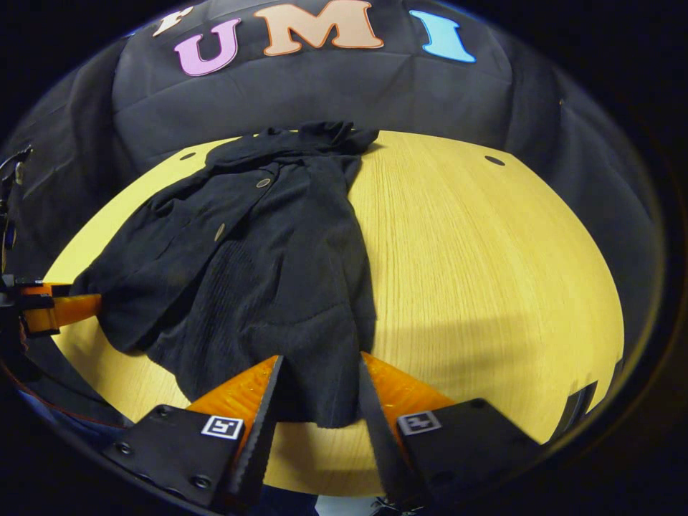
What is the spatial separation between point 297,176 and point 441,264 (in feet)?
0.718

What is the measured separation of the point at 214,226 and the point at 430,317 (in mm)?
232

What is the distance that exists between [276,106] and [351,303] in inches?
29.42

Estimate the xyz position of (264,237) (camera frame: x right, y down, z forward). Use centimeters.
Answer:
(-7.7, -2.4, 22.1)

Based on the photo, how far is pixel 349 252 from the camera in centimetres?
19.7

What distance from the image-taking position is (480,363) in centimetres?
13.1

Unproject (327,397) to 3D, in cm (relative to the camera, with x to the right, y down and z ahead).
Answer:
(-0.7, 9.0, 11.4)

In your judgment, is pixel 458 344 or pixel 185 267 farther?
pixel 185 267

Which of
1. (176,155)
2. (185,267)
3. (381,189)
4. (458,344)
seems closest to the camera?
(458,344)

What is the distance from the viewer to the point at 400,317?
161 millimetres

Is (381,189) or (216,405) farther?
(381,189)

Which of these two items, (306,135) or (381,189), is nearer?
(381,189)

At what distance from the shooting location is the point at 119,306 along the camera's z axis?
14.7 cm

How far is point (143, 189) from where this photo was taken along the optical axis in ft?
1.264

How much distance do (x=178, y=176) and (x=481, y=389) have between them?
618 millimetres

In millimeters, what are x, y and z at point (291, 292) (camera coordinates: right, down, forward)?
(-39, 29, 170)

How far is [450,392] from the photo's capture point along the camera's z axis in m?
0.118

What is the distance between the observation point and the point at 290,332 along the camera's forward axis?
0.144 meters

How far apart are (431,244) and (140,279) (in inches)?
11.24

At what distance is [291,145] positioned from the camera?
0.348 m

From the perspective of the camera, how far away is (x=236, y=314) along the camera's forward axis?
15.7cm

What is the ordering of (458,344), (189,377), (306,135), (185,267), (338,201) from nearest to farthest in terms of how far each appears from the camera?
(189,377), (458,344), (185,267), (338,201), (306,135)

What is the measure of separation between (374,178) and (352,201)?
0.256ft
